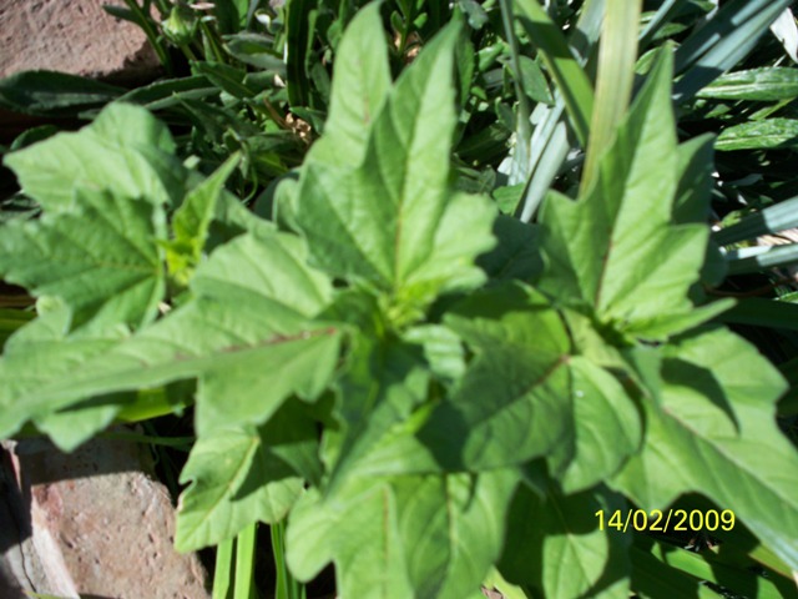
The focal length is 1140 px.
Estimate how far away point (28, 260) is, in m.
0.40
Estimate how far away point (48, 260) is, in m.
0.40
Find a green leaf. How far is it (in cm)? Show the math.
Position in the image: (400, 196)
Opposite edges: (393, 318), (448, 26)
Span in pixels = √((448 − 393)² + (318 − 26)²) = 297 px
Physical span ≈ 10.3 cm
Depth = focal length × physical span ÷ span in pixels = 1140 × 10.3 ÷ 297 = 39.5 cm
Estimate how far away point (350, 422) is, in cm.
34.1
